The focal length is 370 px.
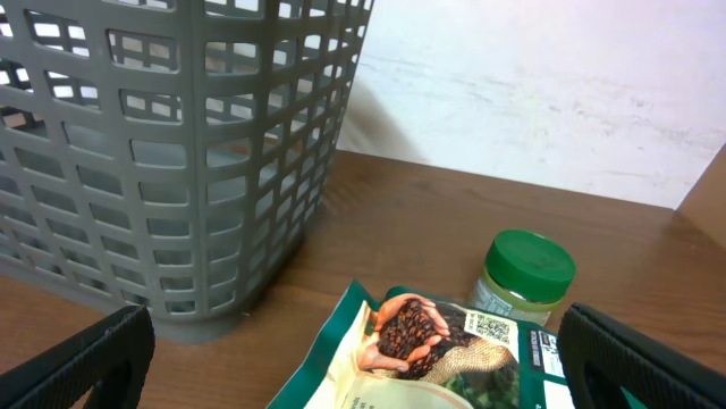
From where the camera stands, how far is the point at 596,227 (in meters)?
0.531

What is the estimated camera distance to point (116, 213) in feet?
0.651

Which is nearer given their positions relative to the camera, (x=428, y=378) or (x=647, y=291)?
(x=428, y=378)

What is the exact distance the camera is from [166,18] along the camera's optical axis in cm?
13.1

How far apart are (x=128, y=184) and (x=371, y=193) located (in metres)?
0.356

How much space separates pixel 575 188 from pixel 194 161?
0.647 m

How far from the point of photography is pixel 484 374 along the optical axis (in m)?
0.192

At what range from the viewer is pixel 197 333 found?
26.0 cm

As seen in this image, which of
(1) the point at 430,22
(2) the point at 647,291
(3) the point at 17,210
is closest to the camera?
(3) the point at 17,210

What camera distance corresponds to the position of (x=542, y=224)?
51.5 cm

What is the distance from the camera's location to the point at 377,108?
1.914 feet

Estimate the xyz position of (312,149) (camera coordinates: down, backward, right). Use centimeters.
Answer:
(-4.1, -28.1, -3.6)

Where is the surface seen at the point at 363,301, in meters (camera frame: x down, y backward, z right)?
(0.075, -0.281, 0.003)

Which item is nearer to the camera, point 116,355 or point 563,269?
point 116,355

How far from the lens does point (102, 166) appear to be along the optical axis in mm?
171

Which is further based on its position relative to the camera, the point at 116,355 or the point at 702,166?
the point at 702,166

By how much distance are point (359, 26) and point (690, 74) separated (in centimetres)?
55.0

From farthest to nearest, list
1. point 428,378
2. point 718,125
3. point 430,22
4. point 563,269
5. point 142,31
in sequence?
point 718,125, point 430,22, point 563,269, point 428,378, point 142,31

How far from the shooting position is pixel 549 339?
0.746 feet

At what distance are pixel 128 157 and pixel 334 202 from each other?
1.042ft

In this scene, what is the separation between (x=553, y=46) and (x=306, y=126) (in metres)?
0.449

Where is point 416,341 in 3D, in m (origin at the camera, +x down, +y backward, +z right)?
(0.084, -0.223, 0.035)

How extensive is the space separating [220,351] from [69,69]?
0.667 ft
